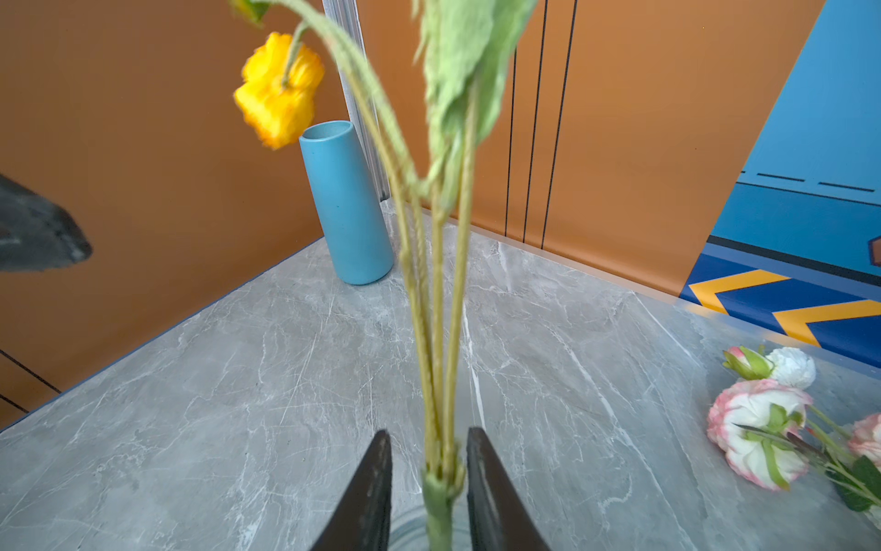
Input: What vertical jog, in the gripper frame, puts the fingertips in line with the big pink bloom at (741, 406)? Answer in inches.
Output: Down 4.8 inches
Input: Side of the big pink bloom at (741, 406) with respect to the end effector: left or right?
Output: Right
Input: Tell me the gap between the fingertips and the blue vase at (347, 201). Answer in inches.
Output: 14.2 inches
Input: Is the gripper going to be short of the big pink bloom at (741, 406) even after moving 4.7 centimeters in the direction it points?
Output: Yes
